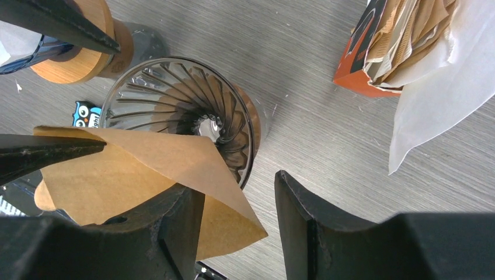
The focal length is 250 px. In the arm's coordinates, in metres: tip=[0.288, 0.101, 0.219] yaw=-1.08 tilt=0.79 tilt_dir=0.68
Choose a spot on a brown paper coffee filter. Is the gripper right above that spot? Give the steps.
Brown paper coffee filter: at (128, 169)
Going straight down, the gripper lands at: (243, 168)
Error right in the image ≈ -0.069 m
Error up in the image ≈ 0.002 m
Image right, in the arm's axes = (cos(yaw), sin(yaw)) = (cos(-1.08), sin(-1.08)) = (0.471, -0.882)
Image up, in the arm's axes = (-sin(yaw), cos(yaw)) = (0.882, 0.471)
Move = error right × image right + error up × image up = -0.069 × (0.471, -0.882) + 0.002 × (0.882, 0.471) = (-0.031, 0.062) m
Goal = tip + move = (0.288, 0.101) + (-0.031, 0.062) = (0.257, 0.163) m
Distance to move = √((-0.031)² + 0.062²) = 0.069 m
Lined up (within 0.02 m)? 0.069 ≥ 0.02, so no
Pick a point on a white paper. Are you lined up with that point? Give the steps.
White paper: at (438, 81)
Going straight down, the gripper lands at: (243, 168)
Error right in the image ≈ 0.119 m
Error up in the image ≈ 0.055 m
Image right, in the arm's axes = (cos(yaw), sin(yaw)) = (cos(-1.08), sin(-1.08)) = (0.471, -0.882)
Image up, in the arm's axes = (-sin(yaw), cos(yaw)) = (0.882, 0.471)
Move = error right × image right + error up × image up = 0.119 × (0.471, -0.882) + 0.055 × (0.882, 0.471) = (0.105, -0.079) m
Goal = tip + move = (0.288, 0.101) + (0.105, -0.079) = (0.393, 0.022) m
Distance to move = √(0.105² + (-0.079)²) = 0.131 m
Lined up (within 0.02 m)? 0.131 ≥ 0.02, so no
